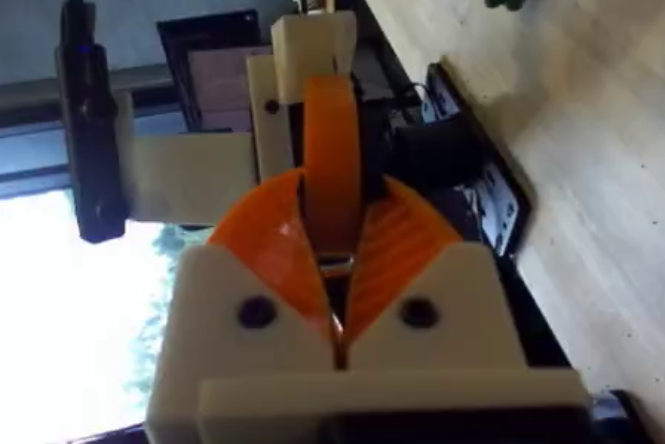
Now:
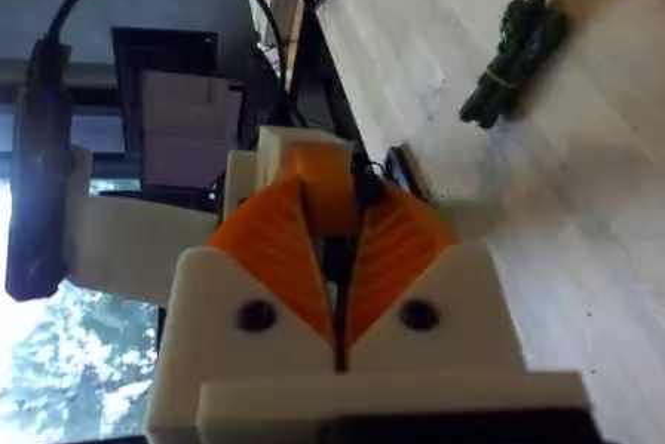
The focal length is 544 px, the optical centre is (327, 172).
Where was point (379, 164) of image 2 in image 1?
[421, 84]
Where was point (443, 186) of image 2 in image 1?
[484, 87]
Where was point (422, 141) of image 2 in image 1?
[458, 48]
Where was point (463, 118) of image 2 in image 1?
[490, 4]
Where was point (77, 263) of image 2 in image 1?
[137, 200]
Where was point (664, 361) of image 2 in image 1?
out of view
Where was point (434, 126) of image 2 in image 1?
[467, 29]
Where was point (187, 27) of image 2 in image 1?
[229, 12]
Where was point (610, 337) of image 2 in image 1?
out of view
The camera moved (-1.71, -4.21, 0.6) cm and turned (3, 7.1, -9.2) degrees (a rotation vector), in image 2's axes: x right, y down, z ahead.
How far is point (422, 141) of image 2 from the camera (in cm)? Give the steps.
Match in image 1: (458, 48)
Lens distortion: small
Corrected for the turn = (458, 48) rotated by (-3, -7.1, 9.2) degrees = (403, 96)
Parallax in y = 96 − 141 = -45 px
Pixels from centre = 96 − 172 = -76 px
Depth = (focal length × move down − pixels from centre × move ahead) ÷ parallax = (544 × (-4.21) − (-76) × 0.6) ÷ (-45) = (-2290.24 − (-45.6)) ÷ (-45) = -2244.64 ÷ (-45) = 49.9 cm
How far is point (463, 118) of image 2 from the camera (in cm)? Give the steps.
Match in image 1: (490, 4)
Lens distortion: small
Corrected for the turn = (490, 4) rotated by (-3, -7.1, 9.2) degrees = (439, 61)
Parallax in y = 61 − 118 = -57 px
Pixels from centre = 61 − 172 = -111 px
Depth = (focal length × move down − pixels from centre × move ahead) ÷ parallax = (544 × (-4.21) − (-111) × 0.6) ÷ (-57) = (-2290.24 − (-66.6)) ÷ (-57) = -2223.64 ÷ (-57) = 39.0 cm
